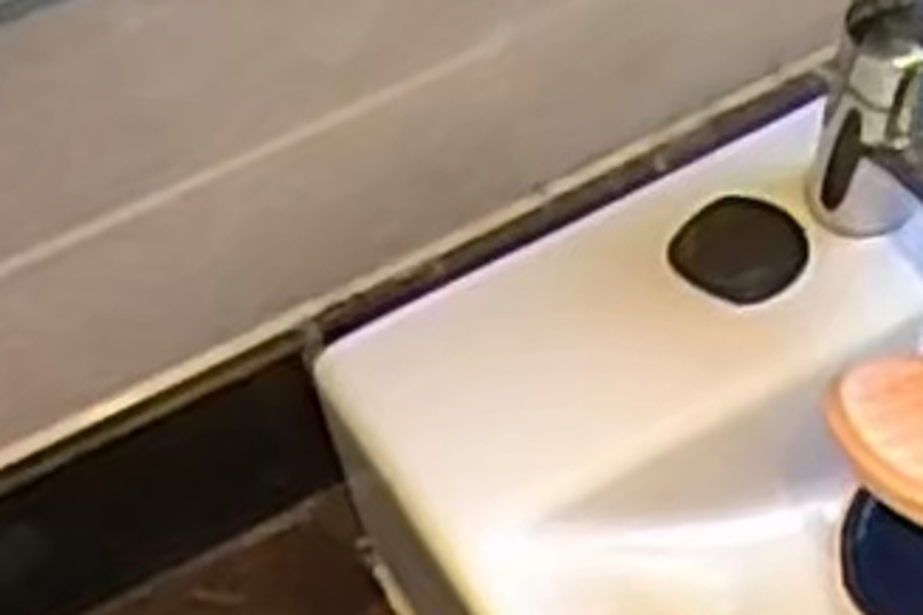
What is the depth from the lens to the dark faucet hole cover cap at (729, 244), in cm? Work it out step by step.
Opposite edges: (667, 251), (809, 251)
Physical size across the view ≈ 5.6 cm
Apparent size = 809 − 667 = 142 px
Focal length ≈ 1940 px
Depth = focal length × physical size / apparent size = 1940 × 5.6 / 142 = 76.5 cm
